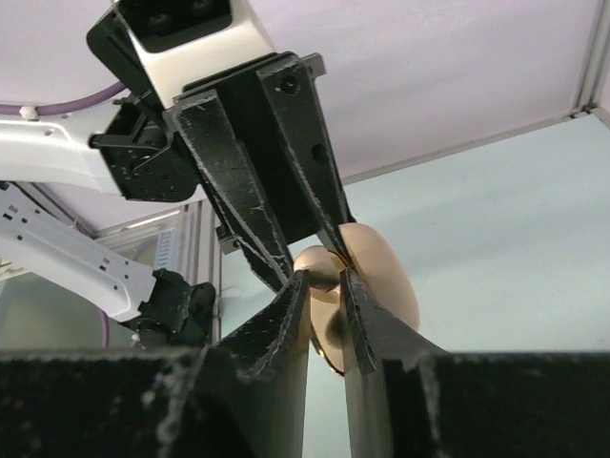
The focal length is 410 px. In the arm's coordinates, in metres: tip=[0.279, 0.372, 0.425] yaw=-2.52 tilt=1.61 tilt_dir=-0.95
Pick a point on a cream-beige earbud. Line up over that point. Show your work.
Cream-beige earbud: pixel (377, 264)
Spot straight below the gripper: (325, 279)
Gap right in the image ≈ 0.020 m
Gap up in the image ≈ 0.002 m
Image right, in the arm's axes = (cos(yaw), sin(yaw)) = (cos(-2.52), sin(-2.52)) = (-0.813, -0.582)
Image up, in the arm's axes = (-sin(yaw), cos(yaw)) = (0.582, -0.813)
Move = gap right × image right + gap up × image up = 0.020 × (-0.813, -0.582) + 0.002 × (0.582, -0.813) = (-0.015, -0.013) m
Goal = tip + move = (0.279, 0.372) + (-0.015, -0.013) = (0.264, 0.359) m
Distance to move = √((-0.015)² + (-0.013)²) = 0.01985 m
Lined up before the move (within 0.02 m)? 0.01985 < 0.02, so yes
